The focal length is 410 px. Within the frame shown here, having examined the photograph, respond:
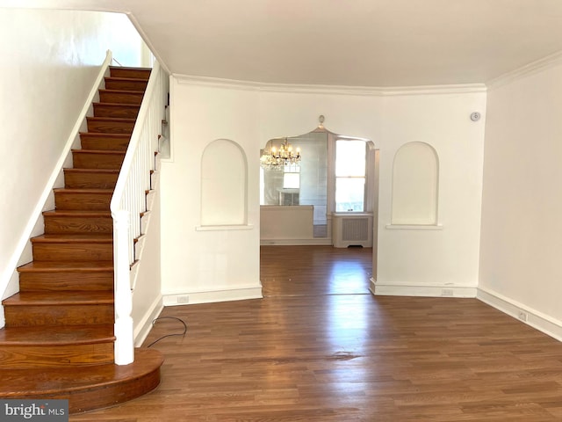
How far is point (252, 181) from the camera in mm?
5188

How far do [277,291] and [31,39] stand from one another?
3.97m

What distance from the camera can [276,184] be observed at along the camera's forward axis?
10484mm

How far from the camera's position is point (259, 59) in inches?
163

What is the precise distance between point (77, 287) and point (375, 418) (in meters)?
2.52

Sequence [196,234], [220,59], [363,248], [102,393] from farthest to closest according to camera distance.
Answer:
[363,248]
[196,234]
[220,59]
[102,393]

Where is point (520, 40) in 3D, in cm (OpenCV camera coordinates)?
(210, -149, 356)

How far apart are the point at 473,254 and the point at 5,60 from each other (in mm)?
5397

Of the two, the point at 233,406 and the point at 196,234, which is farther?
the point at 196,234

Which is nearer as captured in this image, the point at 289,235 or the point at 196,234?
the point at 196,234

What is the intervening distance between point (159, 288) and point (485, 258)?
4059 millimetres

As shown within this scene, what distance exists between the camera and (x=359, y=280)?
6387 millimetres

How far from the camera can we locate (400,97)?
5.26 metres

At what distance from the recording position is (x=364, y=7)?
2.89m

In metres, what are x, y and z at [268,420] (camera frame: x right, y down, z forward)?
(-0.08, 1.31, 2.55)

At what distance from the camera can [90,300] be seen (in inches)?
122

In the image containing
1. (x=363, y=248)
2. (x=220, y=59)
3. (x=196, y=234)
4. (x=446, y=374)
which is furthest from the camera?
(x=363, y=248)

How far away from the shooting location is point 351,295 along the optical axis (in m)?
5.45

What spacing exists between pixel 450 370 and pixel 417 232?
7.78 feet

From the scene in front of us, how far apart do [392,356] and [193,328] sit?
1.97 metres

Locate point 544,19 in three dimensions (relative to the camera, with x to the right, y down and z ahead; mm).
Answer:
(2008, -1453, 3088)

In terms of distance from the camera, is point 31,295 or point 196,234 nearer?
point 31,295

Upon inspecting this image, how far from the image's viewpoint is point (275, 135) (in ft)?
17.3
